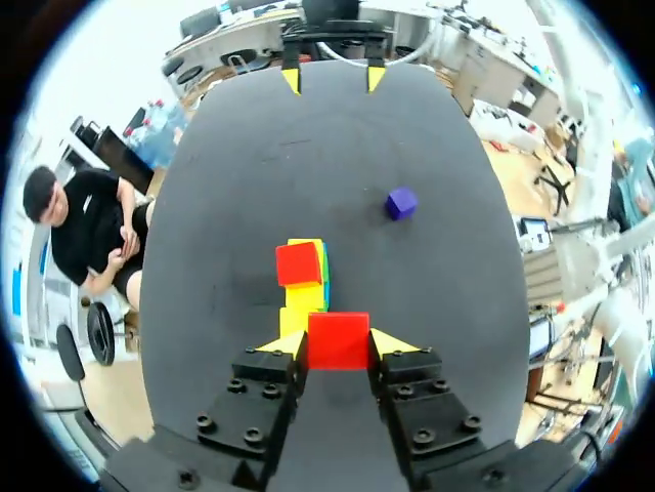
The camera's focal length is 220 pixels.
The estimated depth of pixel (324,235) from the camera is 11.5 in.
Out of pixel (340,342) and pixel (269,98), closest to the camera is pixel (340,342).
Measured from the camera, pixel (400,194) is 10.7 in away.
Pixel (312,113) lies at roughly 14.4 in from the camera.
